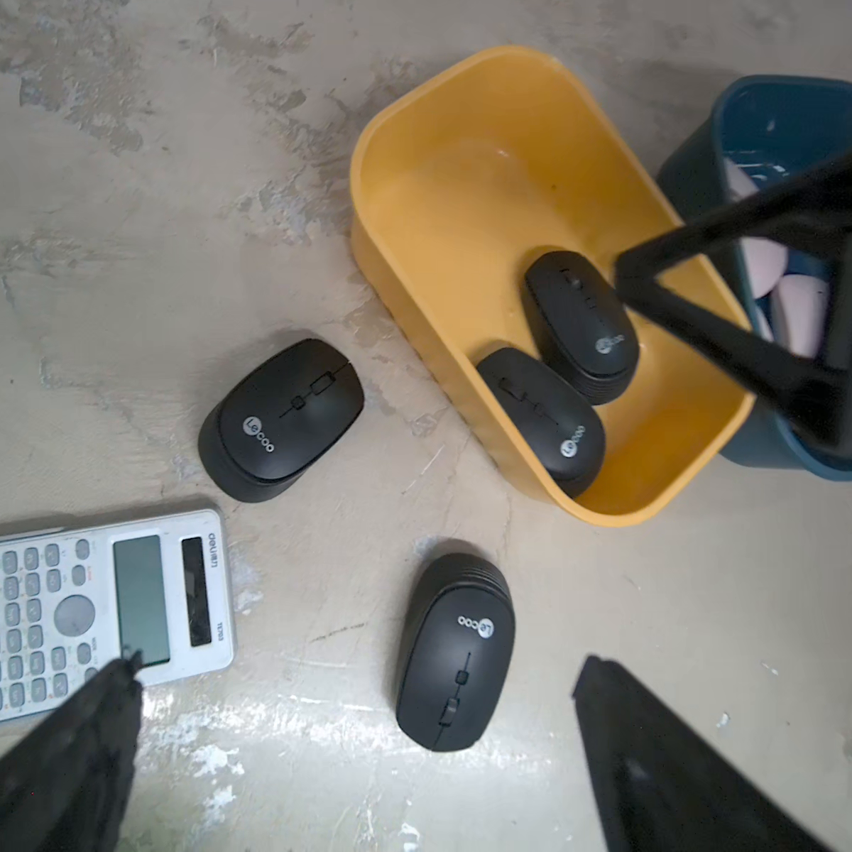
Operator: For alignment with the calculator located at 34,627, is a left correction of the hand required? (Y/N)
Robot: Y
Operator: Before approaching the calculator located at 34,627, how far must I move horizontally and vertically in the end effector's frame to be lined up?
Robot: left: 16.0 centimeters; down: 9.8 centimeters
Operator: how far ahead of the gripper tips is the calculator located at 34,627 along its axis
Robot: ~9.7 centimeters
